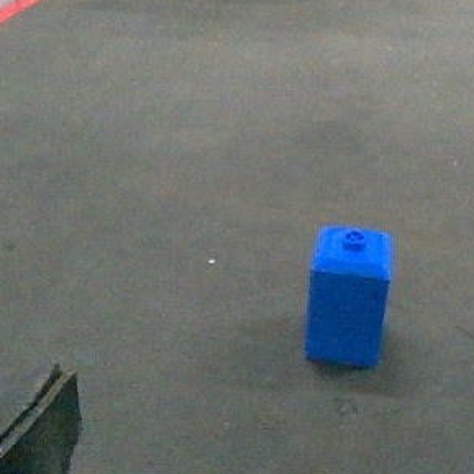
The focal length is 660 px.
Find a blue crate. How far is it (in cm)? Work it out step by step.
Location: (353, 256)
Opposite edges: (338, 363), (356, 229)
Apparent span = sqrt((356 - 338)^2 + (363 - 229)^2) = 135 px
Actual span ≈ 8.2 cm
Distance = focal length * actual span / apparent span = 660 * 8.2 / 135 = 40.1 cm
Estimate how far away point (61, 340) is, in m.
0.41
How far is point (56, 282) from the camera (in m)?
0.46
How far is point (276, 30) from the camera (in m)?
1.07
